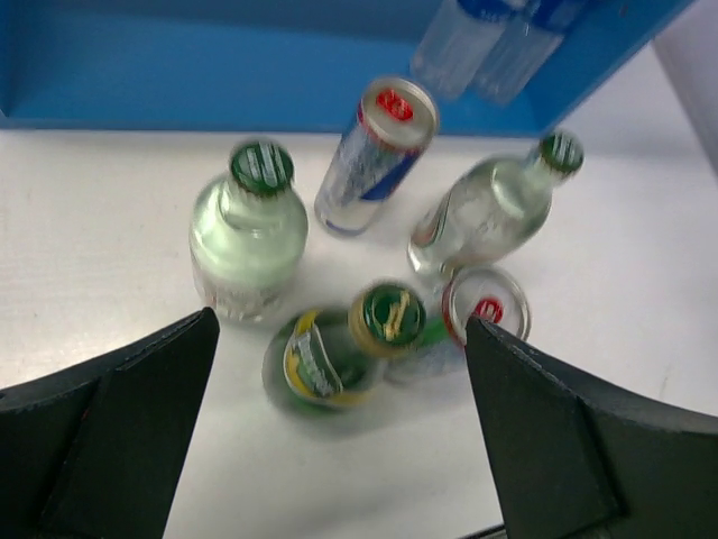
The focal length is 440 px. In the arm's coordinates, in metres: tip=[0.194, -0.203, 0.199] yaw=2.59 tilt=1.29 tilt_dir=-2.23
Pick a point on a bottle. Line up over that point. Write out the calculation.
Bottle: at (250, 225)
Going straight down, the gripper lands at: (292, 365)
Error right in the image ≈ -0.030 m
Error up in the image ≈ 0.058 m
Image right, in the arm's axes = (cos(yaw), sin(yaw)) = (cos(2.59), sin(2.59)) = (-0.852, 0.524)
Image up, in the arm's axes = (-sin(yaw), cos(yaw)) = (-0.524, -0.852)
Move = error right × image right + error up × image up = -0.030 × (-0.852, 0.524) + 0.058 × (-0.524, -0.852) = (-0.005, -0.065) m
Target = tip + move = (0.194, -0.203) + (-0.005, -0.065) = (0.189, -0.268) m
Distance to move = √((-0.005)² + (-0.065)²) = 0.065 m
Lined up to begin with (within 0.02 m)? 0.065 ≥ 0.02, so no
